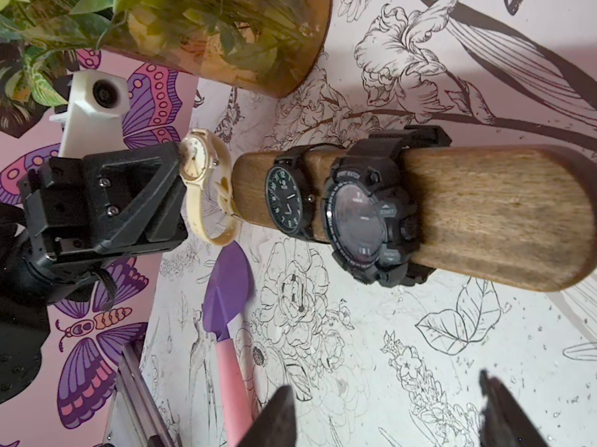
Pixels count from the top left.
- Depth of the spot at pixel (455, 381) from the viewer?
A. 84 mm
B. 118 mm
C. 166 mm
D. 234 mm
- D
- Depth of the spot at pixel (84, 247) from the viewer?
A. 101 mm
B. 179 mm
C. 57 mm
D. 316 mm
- D
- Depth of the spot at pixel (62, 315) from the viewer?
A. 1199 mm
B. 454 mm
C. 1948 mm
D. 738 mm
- D
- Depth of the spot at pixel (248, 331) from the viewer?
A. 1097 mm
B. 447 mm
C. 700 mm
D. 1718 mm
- B
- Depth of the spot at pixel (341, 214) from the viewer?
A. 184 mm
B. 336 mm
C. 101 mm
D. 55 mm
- A
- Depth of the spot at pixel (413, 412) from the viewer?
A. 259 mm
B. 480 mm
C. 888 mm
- A
